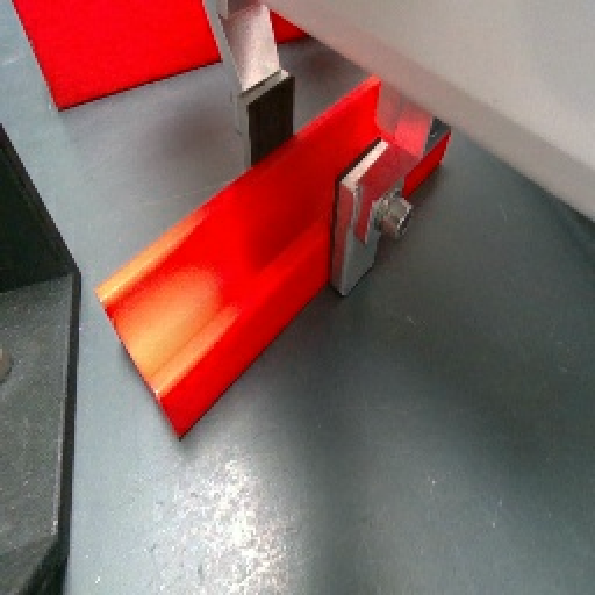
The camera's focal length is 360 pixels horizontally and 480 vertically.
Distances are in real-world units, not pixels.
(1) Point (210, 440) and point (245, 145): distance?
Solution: 0.089 m
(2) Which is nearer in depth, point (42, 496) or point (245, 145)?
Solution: Point (42, 496)
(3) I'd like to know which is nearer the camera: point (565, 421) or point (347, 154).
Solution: Point (565, 421)
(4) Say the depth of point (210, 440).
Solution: 0.113 m
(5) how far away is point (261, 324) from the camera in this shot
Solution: 0.128 m
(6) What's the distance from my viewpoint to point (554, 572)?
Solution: 0.097 m
